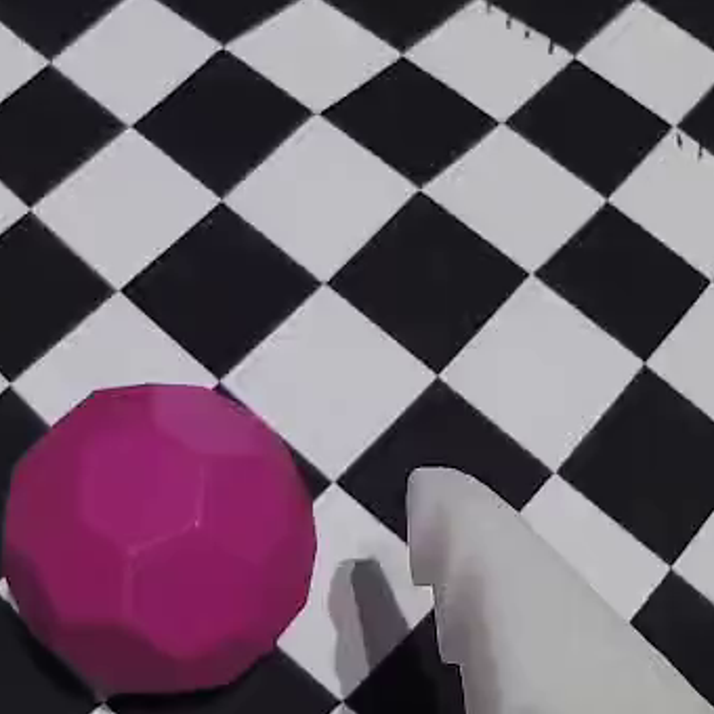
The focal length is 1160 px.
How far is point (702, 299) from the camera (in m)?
0.157
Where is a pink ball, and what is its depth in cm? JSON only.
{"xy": [160, 540], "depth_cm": 10.7}
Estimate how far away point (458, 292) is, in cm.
15.8
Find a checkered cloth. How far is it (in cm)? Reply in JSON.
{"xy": [530, 211], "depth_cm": 16.5}
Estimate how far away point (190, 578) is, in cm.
10.7
